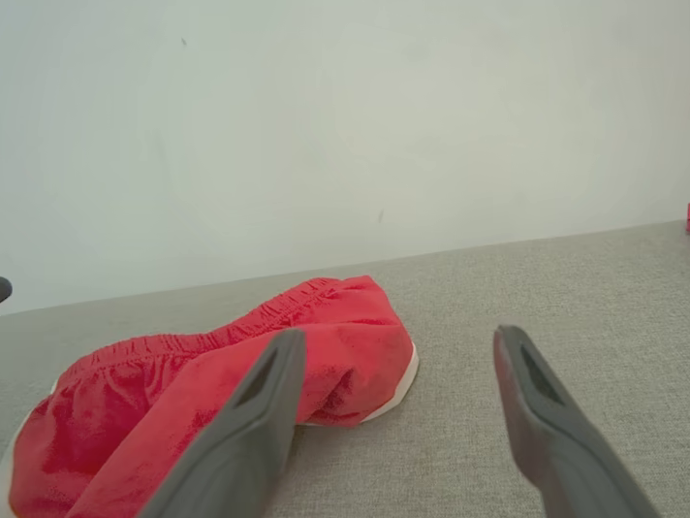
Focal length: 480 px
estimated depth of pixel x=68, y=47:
66.7 cm
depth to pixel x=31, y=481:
21.5 cm
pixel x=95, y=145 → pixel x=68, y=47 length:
11.5 cm
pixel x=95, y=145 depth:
70.4 cm
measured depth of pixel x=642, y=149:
55.1 cm
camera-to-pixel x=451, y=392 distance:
25.6 cm
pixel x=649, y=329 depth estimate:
26.7 cm
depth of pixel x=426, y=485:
20.5 cm
